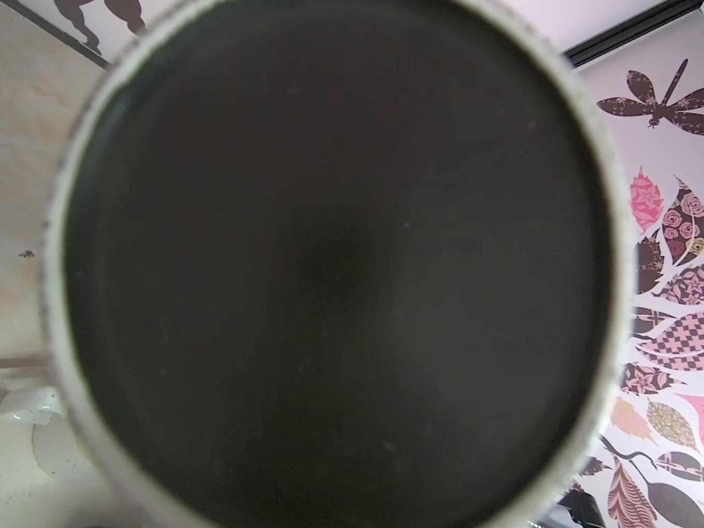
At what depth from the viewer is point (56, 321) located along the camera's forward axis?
4.6 cm

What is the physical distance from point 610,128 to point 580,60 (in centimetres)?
15.8

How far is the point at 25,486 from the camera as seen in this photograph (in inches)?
11.76

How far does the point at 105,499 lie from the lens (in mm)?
349

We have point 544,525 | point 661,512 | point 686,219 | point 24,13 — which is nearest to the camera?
point 544,525

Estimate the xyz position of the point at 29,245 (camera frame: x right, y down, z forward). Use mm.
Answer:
(-330, -18, 351)

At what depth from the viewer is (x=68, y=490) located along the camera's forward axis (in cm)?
32.3

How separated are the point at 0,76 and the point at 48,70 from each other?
0.06m

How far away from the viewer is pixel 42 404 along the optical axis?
0.28 meters

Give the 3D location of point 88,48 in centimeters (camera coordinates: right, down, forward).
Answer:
(-39.2, -30.0, 50.1)

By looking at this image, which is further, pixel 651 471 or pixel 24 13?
pixel 651 471

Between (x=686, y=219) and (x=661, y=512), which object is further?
(x=686, y=219)

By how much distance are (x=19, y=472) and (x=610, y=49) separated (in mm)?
1115

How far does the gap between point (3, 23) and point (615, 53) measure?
1.05m

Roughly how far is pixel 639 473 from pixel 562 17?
31.29 inches

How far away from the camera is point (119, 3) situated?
0.47m

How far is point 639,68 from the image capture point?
71.1cm

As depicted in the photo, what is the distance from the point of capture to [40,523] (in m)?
0.30

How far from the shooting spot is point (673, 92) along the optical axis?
2.223 feet

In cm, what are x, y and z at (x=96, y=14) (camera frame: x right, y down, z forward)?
(-36.2, -33.0, 47.5)

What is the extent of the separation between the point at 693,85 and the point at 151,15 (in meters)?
0.98

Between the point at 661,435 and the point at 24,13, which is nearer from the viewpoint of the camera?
the point at 24,13

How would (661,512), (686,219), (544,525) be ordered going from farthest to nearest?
1. (686,219)
2. (661,512)
3. (544,525)
